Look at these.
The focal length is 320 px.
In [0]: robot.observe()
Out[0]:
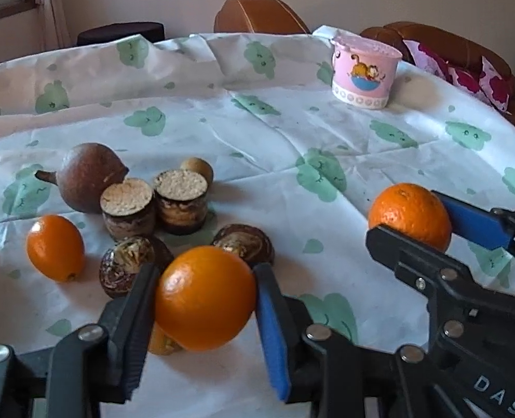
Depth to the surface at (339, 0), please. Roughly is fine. roughly 213 centimeters
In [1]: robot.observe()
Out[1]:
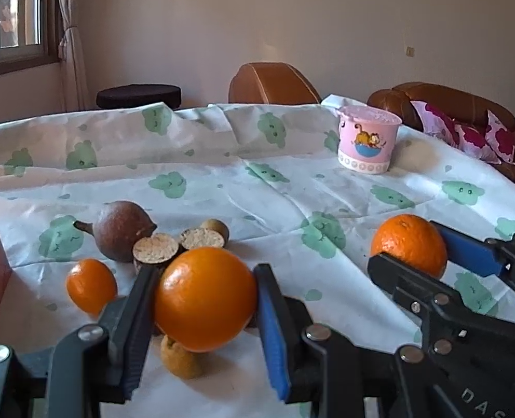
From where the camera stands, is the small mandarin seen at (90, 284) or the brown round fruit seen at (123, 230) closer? the small mandarin
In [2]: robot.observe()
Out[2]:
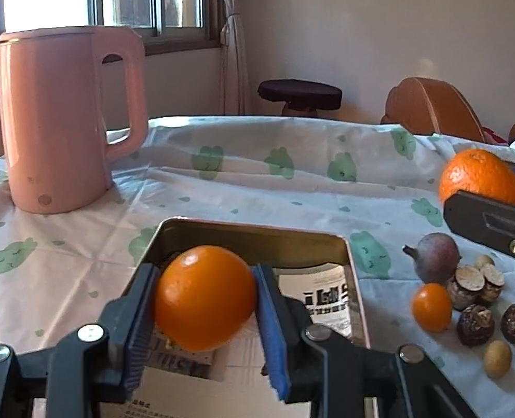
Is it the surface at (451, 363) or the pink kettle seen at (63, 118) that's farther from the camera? the pink kettle seen at (63, 118)
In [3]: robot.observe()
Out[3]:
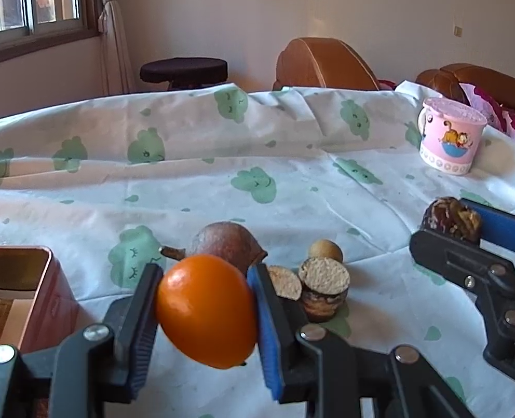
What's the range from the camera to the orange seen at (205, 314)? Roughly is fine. roughly 9 centimeters
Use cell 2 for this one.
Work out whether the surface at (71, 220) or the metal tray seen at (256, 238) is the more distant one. the surface at (71, 220)
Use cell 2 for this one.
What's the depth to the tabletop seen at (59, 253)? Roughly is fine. roughly 25 centimeters
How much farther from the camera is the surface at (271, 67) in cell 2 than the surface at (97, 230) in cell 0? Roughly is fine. 222 centimeters
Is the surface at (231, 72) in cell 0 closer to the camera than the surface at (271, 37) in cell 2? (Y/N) Y
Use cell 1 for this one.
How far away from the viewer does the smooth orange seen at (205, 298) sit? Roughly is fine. roughly 10 centimeters
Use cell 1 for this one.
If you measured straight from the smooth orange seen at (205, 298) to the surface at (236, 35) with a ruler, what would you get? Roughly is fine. roughly 253 centimeters
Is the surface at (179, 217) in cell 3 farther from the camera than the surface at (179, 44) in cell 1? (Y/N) N
